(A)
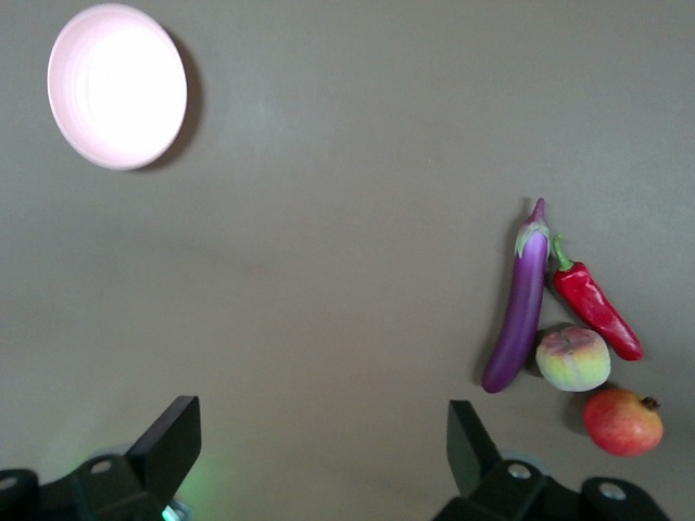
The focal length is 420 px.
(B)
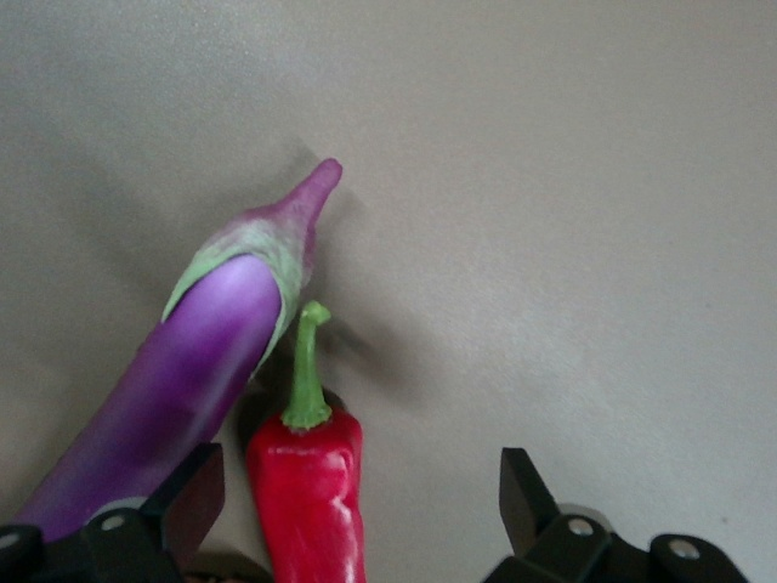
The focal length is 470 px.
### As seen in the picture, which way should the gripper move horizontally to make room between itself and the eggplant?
right

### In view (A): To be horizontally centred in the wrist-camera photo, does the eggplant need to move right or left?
left

